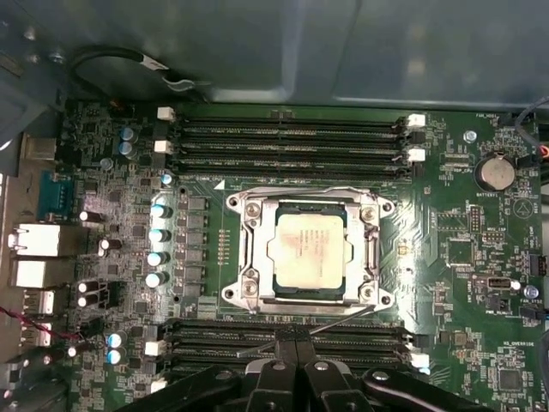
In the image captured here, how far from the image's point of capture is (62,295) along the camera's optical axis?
199 millimetres

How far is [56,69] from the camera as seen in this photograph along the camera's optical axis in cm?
17.0

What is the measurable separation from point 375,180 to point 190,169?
0.114 m

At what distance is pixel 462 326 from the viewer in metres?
0.202

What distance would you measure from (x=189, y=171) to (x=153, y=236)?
4.5cm

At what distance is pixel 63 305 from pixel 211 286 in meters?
0.089

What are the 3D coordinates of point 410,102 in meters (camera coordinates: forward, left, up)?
(0.208, -0.084, 0.066)

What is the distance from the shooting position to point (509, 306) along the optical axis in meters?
0.203

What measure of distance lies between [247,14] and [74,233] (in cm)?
15.2

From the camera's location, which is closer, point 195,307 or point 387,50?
point 387,50

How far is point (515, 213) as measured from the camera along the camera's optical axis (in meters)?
0.208

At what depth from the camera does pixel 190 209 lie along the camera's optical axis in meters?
0.204

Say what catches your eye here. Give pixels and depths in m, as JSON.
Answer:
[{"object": "motherboard", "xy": [463, 258], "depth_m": 0.206}, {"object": "cpu", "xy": [308, 251], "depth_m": 0.199}]

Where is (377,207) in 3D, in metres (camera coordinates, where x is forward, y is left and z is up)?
(0.205, -0.063, 0.001)

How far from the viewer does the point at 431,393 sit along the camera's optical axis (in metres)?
0.098

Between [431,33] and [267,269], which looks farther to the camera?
[267,269]

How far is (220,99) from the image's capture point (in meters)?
0.217
